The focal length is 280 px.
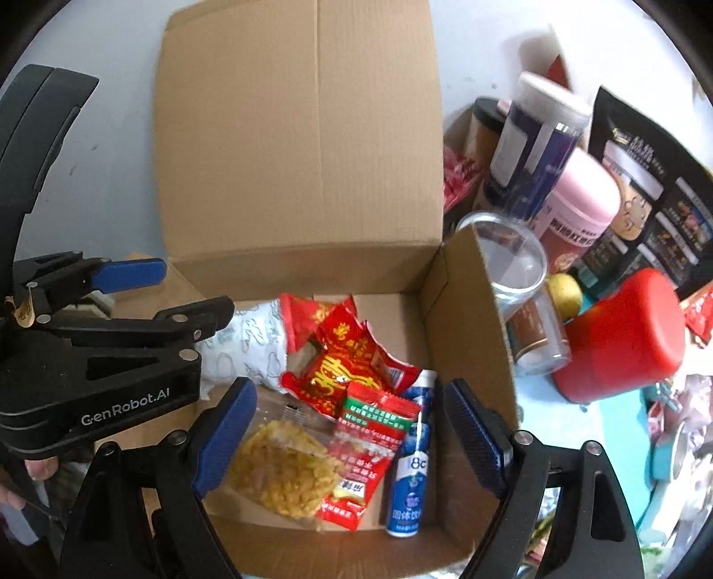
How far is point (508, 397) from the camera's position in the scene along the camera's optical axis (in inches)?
4.79

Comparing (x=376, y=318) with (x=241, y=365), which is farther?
(x=376, y=318)

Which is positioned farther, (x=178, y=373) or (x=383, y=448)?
(x=383, y=448)

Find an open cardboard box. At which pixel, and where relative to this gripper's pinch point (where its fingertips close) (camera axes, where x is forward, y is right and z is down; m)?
(468, 312), offset (0.039, 0.076, -0.031)

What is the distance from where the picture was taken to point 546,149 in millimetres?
128

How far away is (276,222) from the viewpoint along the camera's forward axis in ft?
0.62

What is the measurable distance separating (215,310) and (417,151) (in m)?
0.16

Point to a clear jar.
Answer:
(517, 276)

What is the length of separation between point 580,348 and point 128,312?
39.1 centimetres

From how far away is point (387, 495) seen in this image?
0.635 feet

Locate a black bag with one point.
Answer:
(655, 178)

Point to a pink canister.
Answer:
[579, 205]

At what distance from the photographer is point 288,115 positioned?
0.501 feet

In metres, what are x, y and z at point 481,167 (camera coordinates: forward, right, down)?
(0.214, 0.122, -0.128)

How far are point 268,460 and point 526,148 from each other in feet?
0.96

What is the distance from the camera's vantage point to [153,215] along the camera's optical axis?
1.032 feet

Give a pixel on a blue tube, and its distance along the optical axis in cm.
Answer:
[412,468], 18.2 cm

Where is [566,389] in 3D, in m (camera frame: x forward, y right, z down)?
(0.217, 0.230, 0.092)

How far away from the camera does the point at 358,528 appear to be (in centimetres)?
18.2

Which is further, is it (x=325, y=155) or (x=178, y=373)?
(x=325, y=155)

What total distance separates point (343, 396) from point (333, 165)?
168 millimetres

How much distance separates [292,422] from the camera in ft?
0.63

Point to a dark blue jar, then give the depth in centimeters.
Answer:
(535, 147), 13.3 centimeters
